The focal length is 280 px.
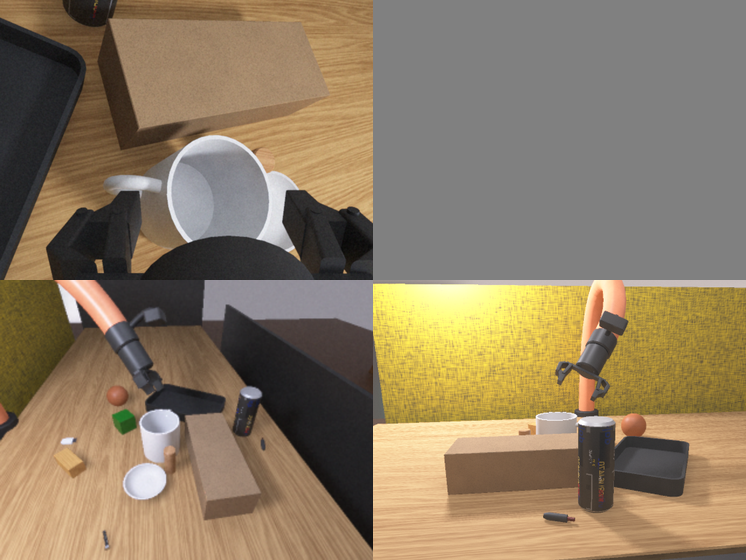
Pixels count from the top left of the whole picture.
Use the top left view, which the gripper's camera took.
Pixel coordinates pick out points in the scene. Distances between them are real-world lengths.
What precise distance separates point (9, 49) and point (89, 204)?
162mm

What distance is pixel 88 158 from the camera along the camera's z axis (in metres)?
0.26

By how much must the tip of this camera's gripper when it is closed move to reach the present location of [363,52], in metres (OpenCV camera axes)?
(0.317, -0.196, 0.380)

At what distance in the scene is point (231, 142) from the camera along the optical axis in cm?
22.4

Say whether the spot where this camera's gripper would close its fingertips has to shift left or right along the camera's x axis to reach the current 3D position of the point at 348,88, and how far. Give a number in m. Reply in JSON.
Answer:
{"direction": "right", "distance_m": 0.259}

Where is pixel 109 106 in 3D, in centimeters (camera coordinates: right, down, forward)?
(-7.9, -3.4, 28.5)

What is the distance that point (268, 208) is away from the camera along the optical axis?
22.0cm

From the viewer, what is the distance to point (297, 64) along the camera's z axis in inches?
12.53

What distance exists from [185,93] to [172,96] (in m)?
0.01

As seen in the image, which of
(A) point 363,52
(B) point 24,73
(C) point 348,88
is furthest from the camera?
(A) point 363,52

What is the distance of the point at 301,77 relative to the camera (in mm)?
315

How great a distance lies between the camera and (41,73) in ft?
0.87

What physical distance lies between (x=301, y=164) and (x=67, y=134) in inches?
11.48

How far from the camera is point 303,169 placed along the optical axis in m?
0.38

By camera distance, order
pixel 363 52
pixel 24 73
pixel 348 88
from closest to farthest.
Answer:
1. pixel 24 73
2. pixel 348 88
3. pixel 363 52

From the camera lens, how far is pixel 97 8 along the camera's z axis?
274 millimetres

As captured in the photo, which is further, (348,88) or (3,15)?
(348,88)

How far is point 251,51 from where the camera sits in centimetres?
29.3

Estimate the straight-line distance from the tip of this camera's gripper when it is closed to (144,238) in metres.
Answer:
0.15

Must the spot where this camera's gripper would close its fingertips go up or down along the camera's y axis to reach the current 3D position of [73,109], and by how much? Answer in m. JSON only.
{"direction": "up", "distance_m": 0.063}

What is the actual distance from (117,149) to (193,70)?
0.11 meters

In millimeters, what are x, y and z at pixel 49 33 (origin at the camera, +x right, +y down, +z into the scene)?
(-139, -108, 282)

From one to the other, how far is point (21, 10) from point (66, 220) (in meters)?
0.21

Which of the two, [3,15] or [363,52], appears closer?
[3,15]

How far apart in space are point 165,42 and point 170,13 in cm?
12.8

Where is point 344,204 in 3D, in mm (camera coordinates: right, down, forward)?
(220, 91, 388)
